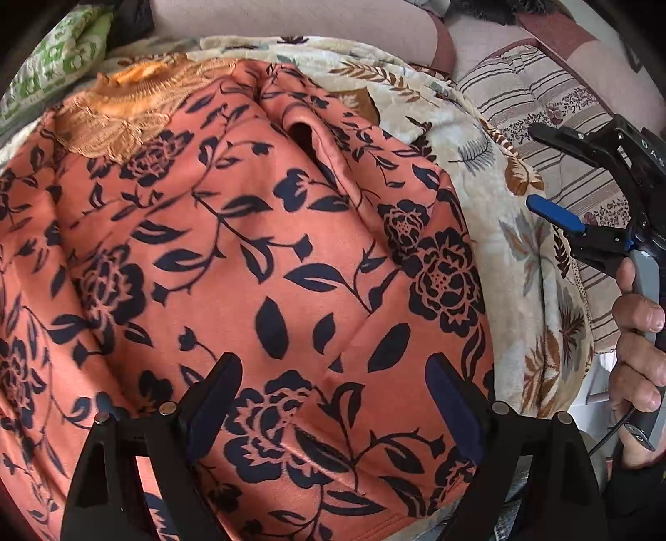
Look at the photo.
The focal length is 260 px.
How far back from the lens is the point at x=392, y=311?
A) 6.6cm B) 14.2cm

B

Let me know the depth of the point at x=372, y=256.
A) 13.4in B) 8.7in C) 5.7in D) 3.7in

C

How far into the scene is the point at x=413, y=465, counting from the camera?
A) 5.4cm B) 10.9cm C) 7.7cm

B

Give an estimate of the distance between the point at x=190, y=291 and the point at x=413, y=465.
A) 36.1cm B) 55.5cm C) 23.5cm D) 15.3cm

D

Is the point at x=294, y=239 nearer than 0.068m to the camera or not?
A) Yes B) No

B

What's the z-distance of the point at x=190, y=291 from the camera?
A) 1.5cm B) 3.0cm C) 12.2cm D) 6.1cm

C

